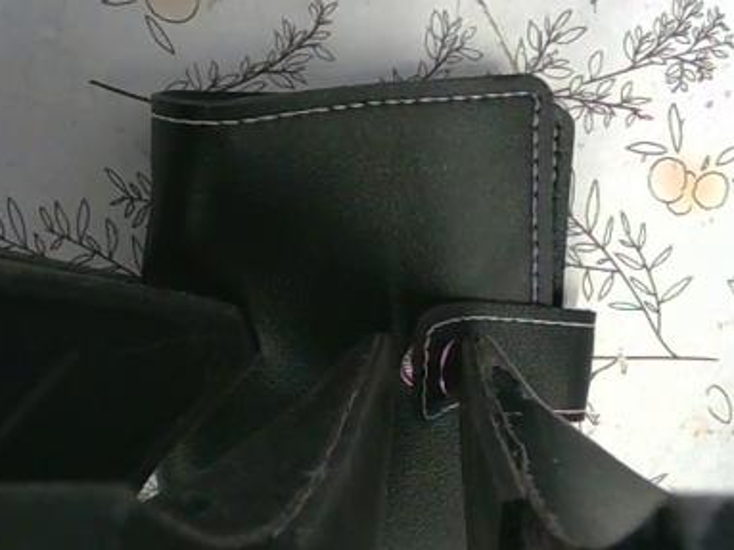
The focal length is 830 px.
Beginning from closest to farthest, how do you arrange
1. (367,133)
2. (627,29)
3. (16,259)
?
(16,259) → (367,133) → (627,29)

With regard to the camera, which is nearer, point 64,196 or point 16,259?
point 16,259

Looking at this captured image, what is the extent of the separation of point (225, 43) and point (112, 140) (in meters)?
0.03

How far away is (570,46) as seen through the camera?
0.16 m

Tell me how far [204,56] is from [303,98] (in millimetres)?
24

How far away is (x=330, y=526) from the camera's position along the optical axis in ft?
0.27

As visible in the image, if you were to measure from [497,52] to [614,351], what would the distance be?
0.224 feet

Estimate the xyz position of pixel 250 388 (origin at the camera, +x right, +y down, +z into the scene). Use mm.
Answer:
(-20, 20, 146)

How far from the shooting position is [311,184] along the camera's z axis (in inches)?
5.36

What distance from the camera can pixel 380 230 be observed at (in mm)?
141

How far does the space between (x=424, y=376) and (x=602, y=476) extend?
2.64 inches

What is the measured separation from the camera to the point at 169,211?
0.14m

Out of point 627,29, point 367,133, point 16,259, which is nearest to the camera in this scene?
point 16,259

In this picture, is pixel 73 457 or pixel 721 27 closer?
pixel 73 457

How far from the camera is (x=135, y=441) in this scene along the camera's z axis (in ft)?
0.42

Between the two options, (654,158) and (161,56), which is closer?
(161,56)

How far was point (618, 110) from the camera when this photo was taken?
0.529 feet

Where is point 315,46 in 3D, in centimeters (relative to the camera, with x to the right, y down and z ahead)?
(-0.9, -4.1, 14.8)

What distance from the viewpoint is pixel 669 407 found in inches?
7.14

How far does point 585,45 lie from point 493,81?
0.099ft

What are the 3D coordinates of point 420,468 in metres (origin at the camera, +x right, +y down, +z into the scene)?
(0.010, 0.036, 0.156)

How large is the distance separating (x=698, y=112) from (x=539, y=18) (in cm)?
4.0

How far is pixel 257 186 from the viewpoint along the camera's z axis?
0.13m
